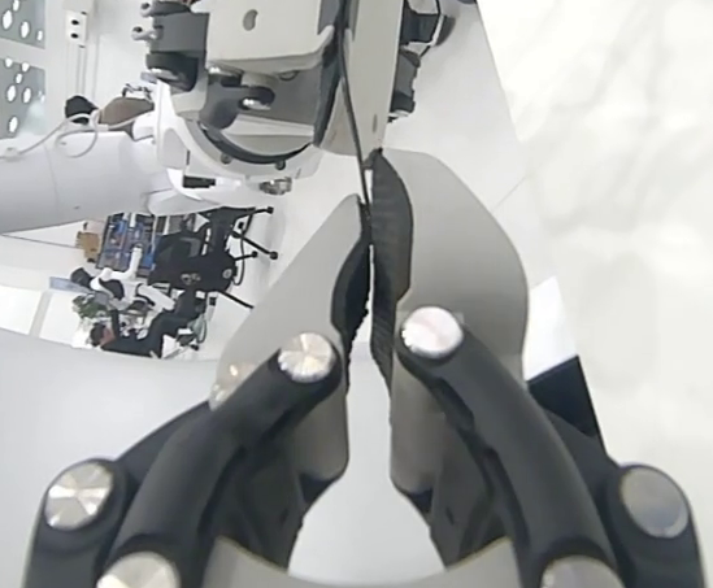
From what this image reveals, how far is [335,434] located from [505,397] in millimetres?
27

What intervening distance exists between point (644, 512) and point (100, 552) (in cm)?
6.1

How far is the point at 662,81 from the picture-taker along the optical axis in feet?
0.82

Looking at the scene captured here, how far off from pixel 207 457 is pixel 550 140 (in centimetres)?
30.1

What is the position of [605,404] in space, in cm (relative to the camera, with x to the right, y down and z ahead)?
(11.3, 4.6, 26.5)

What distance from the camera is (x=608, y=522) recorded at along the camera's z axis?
70mm

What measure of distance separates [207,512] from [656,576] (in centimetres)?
4.9

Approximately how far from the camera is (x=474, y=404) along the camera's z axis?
0.08m

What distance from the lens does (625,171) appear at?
267 millimetres

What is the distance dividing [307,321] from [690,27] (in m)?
0.24

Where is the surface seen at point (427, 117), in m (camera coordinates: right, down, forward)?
(0.298, -0.688, 2.147)

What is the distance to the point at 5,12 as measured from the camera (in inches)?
195.52

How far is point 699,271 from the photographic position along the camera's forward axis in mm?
226

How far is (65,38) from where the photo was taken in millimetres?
5144

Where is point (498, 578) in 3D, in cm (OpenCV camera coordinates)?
(1.5, 2.8, 6.4)

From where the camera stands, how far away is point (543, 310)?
81.5 cm

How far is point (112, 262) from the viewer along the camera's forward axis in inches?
171.52
